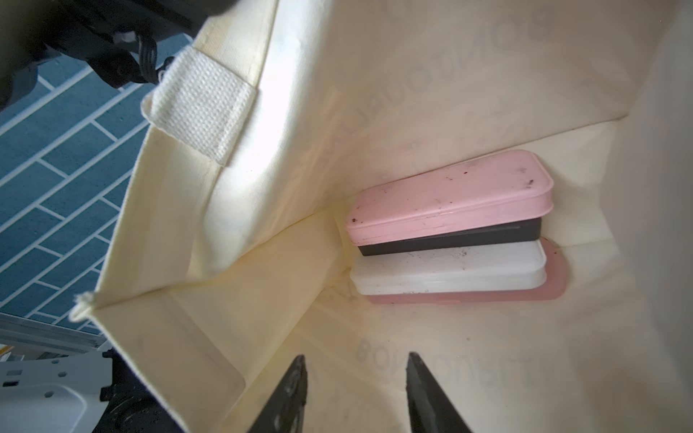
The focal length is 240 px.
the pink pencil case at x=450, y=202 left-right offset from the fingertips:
3.3 in right
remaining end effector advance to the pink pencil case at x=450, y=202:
5.0 in
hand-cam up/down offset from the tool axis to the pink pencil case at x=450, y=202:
0.4 in up
